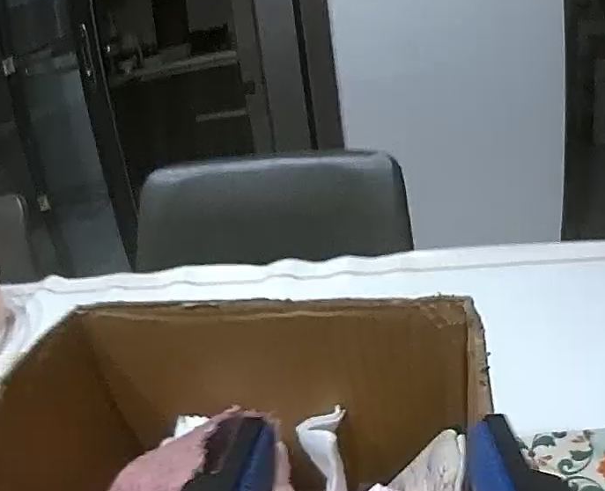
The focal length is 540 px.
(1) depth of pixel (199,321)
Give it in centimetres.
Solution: 28.3 centimetres.
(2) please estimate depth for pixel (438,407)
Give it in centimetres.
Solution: 27.3 centimetres.
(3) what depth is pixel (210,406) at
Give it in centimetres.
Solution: 30.9 centimetres.
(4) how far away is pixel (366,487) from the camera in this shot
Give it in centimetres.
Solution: 31.0 centimetres.
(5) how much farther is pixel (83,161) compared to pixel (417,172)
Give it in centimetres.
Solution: 29.3 centimetres.
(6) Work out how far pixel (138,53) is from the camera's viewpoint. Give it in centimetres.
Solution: 356.9 centimetres.
